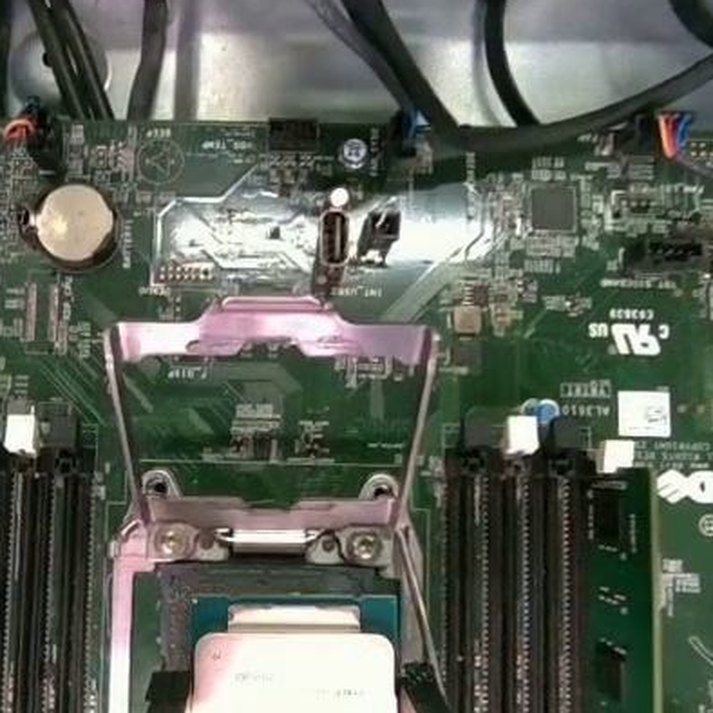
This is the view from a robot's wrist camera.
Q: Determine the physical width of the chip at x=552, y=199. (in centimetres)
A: Probably around 1.2 centimetres.
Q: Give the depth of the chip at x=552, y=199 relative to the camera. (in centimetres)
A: It's about 18.5 centimetres away.
